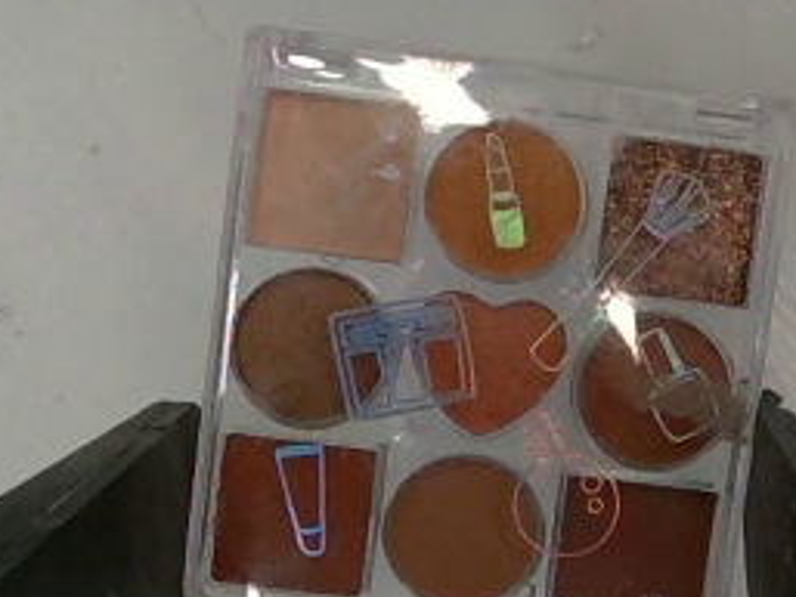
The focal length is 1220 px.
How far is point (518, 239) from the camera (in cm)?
14.5
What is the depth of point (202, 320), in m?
0.28
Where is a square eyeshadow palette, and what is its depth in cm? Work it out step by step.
Position in the image: (500, 270)
Opposite edges: (217, 322), (758, 389)
Apparent size = √((758 − 217)² + (389 − 322)²) = 545 px
True size ≈ 6.5 cm
Distance = focal length × true size / apparent size = 1220 × 6.5 / 545 = 14.6 cm
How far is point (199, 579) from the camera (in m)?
0.14
